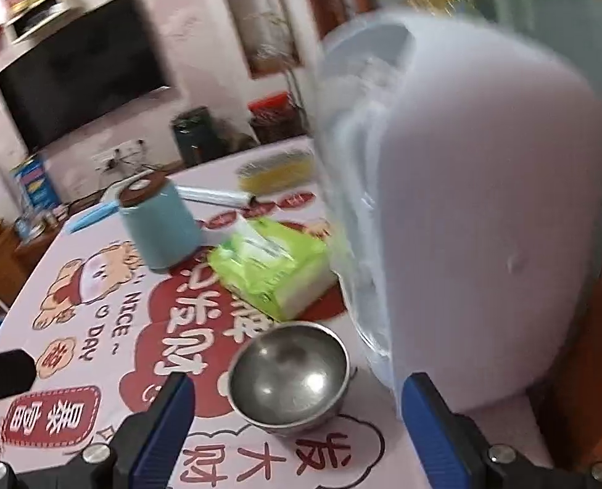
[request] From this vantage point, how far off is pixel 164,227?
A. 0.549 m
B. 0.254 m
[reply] A
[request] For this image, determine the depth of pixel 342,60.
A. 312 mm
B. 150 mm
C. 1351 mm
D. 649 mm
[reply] A
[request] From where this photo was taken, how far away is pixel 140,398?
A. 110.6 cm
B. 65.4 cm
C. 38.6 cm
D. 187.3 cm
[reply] C
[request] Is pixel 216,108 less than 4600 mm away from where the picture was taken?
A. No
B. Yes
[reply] B
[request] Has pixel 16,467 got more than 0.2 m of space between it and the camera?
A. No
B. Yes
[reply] B
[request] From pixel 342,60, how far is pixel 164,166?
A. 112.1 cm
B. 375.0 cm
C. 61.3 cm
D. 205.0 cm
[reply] D
